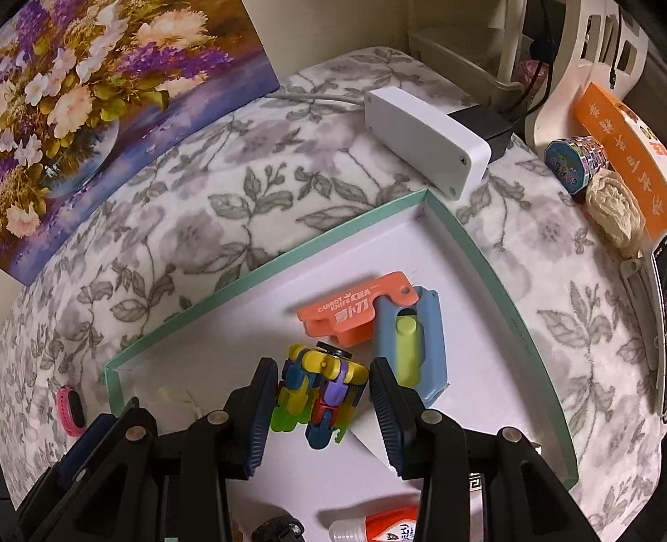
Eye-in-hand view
1. Of the two, the green slider @ (410, 341) and the white box @ (426, 141), which is closest to the camera?
The green slider is nearer the lens.
2. Of the two, the orange carrot knife @ (354, 311) and the spot at pixel (240, 78), which is closest to the camera?
The orange carrot knife @ (354, 311) is nearer the lens.
3. Of the two, the multicoloured plastic fidget toy @ (320, 393) and the spot at pixel (428, 296), which is closest to the camera?
The multicoloured plastic fidget toy @ (320, 393) is nearer the lens.
4. Of the two, the spot at pixel (300, 509) and the glue tube @ (376, 529), which is closest to the camera?
The glue tube @ (376, 529) is nearer the lens.
5. Of the two, the spot at pixel (370, 268) and the spot at pixel (178, 79), which is closest to the camera?
The spot at pixel (370, 268) is nearer the lens.
6. Of the two, the spot at pixel (351, 366) and the spot at pixel (329, 100), which is closest to the camera?
The spot at pixel (351, 366) is nearer the lens.
